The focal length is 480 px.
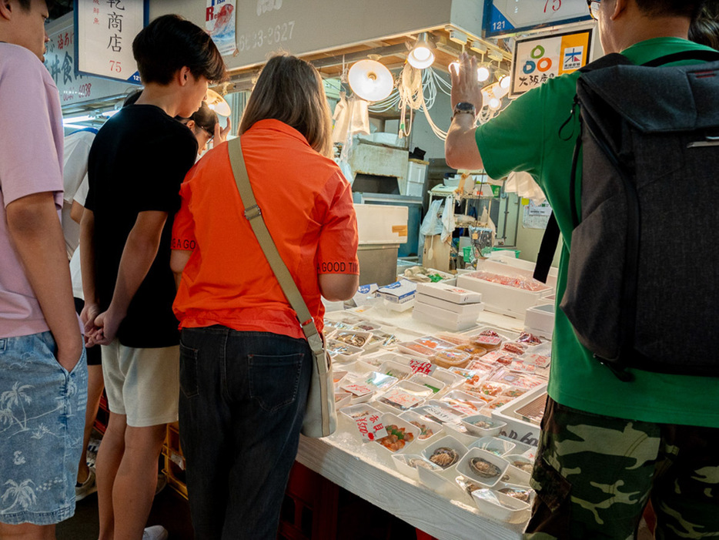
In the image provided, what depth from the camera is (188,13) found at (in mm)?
4824

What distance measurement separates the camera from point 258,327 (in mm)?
1361

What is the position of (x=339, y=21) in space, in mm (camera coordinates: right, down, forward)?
(-146, -1847, 3582)

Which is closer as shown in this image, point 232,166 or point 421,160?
point 232,166

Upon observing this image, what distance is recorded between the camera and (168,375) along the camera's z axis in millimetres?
1845

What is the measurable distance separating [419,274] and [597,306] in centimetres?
335

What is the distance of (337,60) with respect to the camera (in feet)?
12.5

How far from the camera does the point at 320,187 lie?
1410 millimetres

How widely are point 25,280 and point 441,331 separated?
2.37 m

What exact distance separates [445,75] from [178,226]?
7.99 m

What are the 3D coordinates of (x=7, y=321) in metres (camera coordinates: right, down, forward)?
(-0.87, 0.13, 1.19)

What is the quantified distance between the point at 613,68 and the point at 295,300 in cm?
96

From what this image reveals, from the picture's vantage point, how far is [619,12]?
1.08m

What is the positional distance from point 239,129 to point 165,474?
7.08 ft

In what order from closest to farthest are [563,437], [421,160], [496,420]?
1. [563,437]
2. [496,420]
3. [421,160]

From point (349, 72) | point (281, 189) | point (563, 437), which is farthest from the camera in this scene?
point (349, 72)

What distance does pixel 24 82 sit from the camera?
1.16m

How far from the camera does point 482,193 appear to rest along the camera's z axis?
193 inches

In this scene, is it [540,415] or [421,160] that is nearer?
[540,415]

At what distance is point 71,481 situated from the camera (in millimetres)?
1291

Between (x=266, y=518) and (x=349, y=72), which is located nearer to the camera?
(x=266, y=518)

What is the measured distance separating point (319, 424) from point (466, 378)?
97 cm

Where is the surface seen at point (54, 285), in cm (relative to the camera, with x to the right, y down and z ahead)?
(-78, 4, 123)
